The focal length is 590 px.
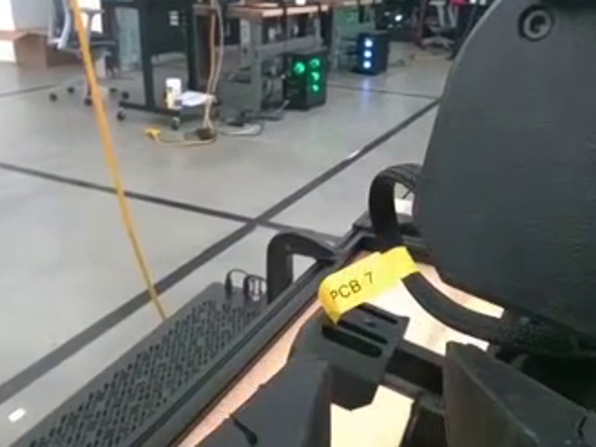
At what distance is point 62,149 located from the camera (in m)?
3.76

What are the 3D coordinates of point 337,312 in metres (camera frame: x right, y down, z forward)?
(0.014, 0.032, 0.206)

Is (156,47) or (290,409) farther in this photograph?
(156,47)

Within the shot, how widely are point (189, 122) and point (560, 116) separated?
14.496 feet

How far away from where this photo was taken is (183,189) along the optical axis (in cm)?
319.8

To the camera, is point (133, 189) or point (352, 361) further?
point (133, 189)

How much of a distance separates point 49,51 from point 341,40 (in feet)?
8.84

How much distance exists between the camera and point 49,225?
2749 mm

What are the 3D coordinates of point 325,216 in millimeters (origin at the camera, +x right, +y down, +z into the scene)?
(138, -33, 2907)

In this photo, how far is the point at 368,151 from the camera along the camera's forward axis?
3.90 m

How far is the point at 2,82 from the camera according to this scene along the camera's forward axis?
534.6cm

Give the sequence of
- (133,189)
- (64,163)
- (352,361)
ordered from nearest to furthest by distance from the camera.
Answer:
(352,361) < (133,189) < (64,163)

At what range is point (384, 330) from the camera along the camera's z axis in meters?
0.21

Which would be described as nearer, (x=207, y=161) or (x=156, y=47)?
(x=207, y=161)

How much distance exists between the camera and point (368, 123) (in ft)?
14.83

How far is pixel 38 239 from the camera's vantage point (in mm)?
2605

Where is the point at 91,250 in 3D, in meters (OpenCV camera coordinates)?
(-0.870, 0.118, 2.521)

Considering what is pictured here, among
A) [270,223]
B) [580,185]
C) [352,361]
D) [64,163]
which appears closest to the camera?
[580,185]

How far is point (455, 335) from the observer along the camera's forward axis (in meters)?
0.50

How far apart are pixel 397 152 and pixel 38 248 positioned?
2.26m

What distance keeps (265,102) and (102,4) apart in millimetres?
1351

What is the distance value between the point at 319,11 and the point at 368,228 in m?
4.79

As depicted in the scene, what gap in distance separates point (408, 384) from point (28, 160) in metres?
3.75
